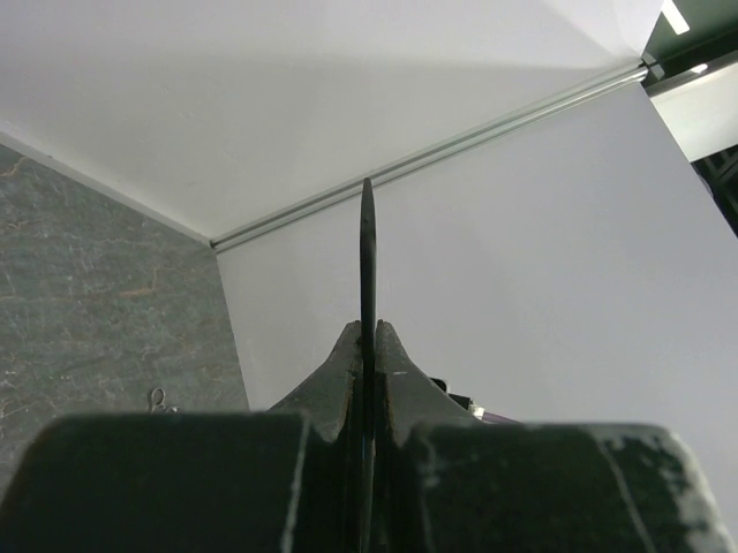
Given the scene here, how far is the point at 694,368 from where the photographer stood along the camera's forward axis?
0.728 metres

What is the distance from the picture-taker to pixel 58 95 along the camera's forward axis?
541mm

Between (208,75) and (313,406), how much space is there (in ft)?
2.032

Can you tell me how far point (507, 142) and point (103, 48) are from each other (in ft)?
2.279

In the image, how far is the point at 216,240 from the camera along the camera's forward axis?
0.989 meters

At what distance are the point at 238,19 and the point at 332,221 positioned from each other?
47.4 cm

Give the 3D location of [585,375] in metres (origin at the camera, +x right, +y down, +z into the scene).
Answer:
(0.358, 0.166, 0.768)

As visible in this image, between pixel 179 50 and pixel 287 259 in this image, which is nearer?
pixel 179 50

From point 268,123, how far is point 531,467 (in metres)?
0.747

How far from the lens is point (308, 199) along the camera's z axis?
3.142ft

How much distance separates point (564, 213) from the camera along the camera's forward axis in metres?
0.841

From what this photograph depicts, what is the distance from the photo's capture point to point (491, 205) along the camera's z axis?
2.887 ft

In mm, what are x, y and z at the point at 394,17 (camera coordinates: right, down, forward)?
(26, -348, 599)

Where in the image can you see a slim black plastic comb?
(367, 255)

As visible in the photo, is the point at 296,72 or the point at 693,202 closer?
the point at 296,72

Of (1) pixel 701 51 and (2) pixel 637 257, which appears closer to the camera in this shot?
(2) pixel 637 257

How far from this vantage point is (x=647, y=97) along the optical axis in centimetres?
85.2

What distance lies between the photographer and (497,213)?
2.864ft
